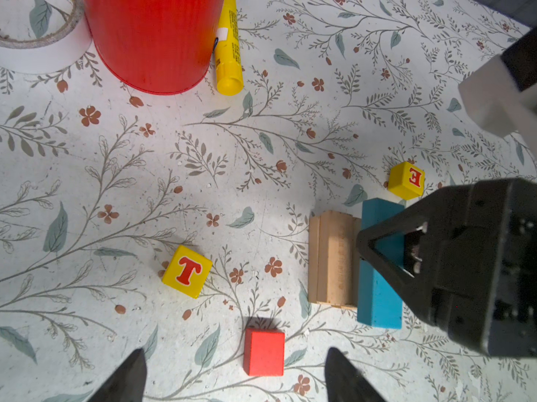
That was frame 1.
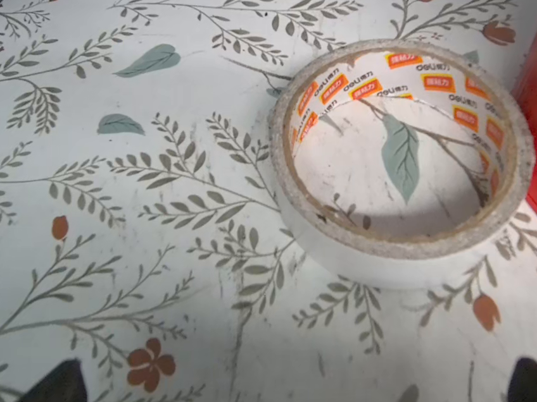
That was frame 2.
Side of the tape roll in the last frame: right.
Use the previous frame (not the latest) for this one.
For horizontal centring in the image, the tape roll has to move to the right.
